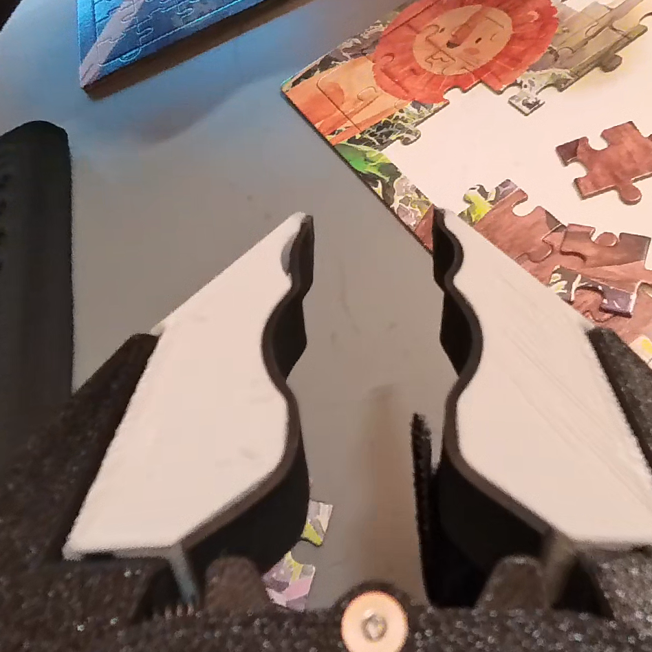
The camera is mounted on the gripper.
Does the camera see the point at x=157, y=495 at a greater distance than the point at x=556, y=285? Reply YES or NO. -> NO
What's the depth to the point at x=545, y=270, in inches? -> approximately 8.1 inches
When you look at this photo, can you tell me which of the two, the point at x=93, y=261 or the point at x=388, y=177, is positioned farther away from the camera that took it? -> the point at x=93, y=261
